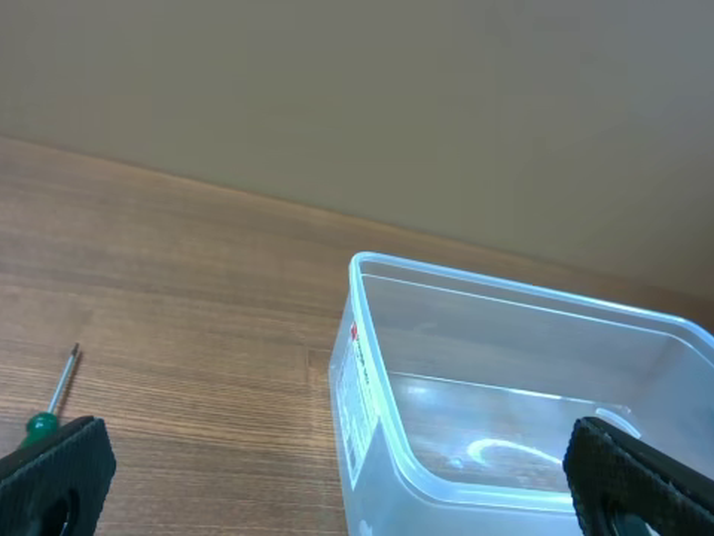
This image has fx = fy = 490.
Input: Left or right: which way must the jaws travel to line up with the container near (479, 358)? Tell me briefly.
Output: Right for the container.
Input: Along the approach vector, what's the offset from the TCP to the container? Roughly is fine. Answer in a sentence.
Output: It's 0.25 m.
